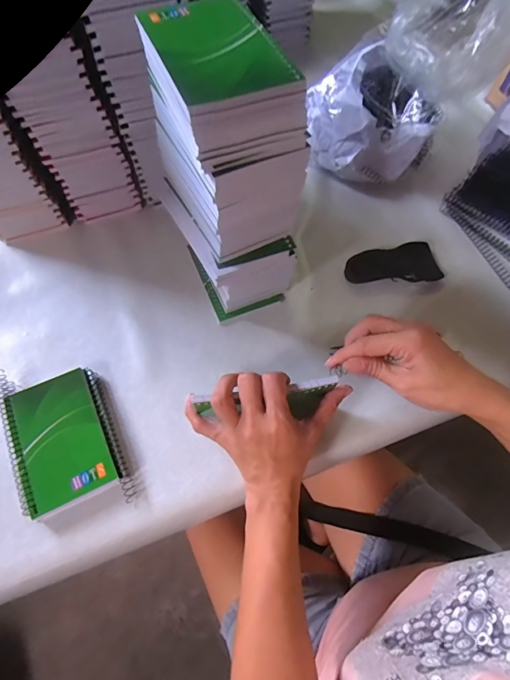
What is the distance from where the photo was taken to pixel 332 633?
0.390 m

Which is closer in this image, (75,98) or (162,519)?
(162,519)

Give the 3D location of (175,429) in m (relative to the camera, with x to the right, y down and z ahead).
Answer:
(-0.082, 0.094, 0.396)

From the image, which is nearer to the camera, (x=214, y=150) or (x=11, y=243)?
(x=214, y=150)

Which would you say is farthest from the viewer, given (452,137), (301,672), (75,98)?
(452,137)

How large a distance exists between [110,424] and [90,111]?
0.336 meters

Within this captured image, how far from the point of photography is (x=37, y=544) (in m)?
0.342

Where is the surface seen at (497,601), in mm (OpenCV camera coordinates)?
(151, 163, 229)

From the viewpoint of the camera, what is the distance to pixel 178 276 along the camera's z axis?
1.576 ft

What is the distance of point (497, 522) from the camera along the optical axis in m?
1.039

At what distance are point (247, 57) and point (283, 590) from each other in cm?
37.9

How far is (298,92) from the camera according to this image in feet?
0.821

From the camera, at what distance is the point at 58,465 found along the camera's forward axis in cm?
36.0

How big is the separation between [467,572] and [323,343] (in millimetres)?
243

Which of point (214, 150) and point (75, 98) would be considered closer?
point (214, 150)

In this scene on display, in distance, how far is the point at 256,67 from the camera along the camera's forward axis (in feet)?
0.824

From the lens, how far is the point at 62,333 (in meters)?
0.456

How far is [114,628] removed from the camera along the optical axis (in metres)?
0.907

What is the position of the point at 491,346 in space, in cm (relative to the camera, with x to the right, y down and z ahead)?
(27.6, 0.9, 43.8)

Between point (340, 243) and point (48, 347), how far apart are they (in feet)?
1.240

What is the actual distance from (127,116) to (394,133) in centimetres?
33.7

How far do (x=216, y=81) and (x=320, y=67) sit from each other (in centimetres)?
62.5

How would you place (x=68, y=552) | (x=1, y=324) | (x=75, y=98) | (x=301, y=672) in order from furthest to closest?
1. (x=1, y=324)
2. (x=75, y=98)
3. (x=68, y=552)
4. (x=301, y=672)
